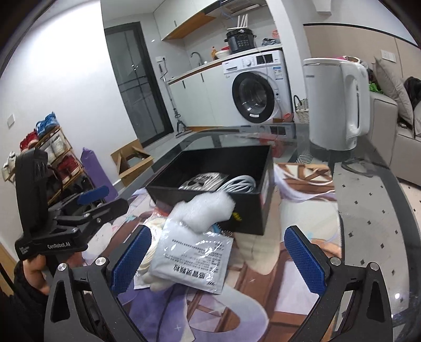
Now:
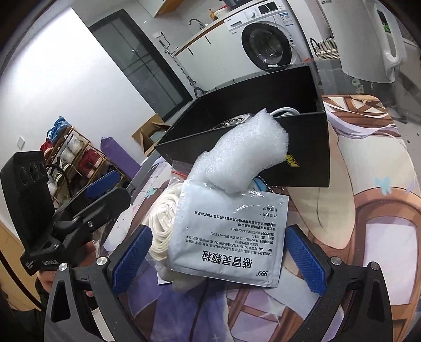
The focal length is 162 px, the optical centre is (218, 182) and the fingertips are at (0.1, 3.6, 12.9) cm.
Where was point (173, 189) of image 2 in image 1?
[155, 221]
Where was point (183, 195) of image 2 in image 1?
[165, 228]
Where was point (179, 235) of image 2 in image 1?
[160, 253]
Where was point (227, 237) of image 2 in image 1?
[190, 258]
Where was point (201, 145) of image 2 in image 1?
[181, 196]
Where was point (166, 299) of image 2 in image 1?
[140, 299]
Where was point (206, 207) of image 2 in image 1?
[179, 238]
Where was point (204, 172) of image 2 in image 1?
[182, 217]
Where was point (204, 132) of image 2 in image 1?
[185, 188]
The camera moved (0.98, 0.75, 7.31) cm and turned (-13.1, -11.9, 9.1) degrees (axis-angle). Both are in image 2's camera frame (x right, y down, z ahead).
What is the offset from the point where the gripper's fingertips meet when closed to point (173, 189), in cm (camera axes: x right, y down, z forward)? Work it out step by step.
Match in image 1: (155, 221)
Lens distortion: too large to triangulate
Depth by eye ≈ 16.6 cm
Right of the camera = (x - centre x) * depth / focal length = (173 - 218) * 16.6 / 162 = -4.6 cm
Down from the camera = (y - centre y) * depth / focal length = (189 - 182) * 16.6 / 162 = 0.7 cm
Offset = (right, down, depth) - fingertips = (-4.6, 0.7, 16.6) - (0.1, 3.6, 12.9) = (-4.7, -2.9, 3.7) cm
Between the fingers? no
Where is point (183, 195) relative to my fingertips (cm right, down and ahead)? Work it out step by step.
Match in image 1: (165, 228)
Lens distortion: too large to triangulate
Depth by eye ≈ 11.7 cm
Right of the camera = (x - centre x) * depth / focal length = (183 - 218) * 11.7 / 162 = -2.5 cm
Down from the camera = (y - centre y) * depth / focal length = (195 - 182) * 11.7 / 162 = 0.9 cm
Offset = (right, down, depth) - fingertips = (-2.5, 0.9, 11.7) - (0.1, 3.6, 12.9) = (-2.6, -2.7, -1.2) cm
Between the fingers? no
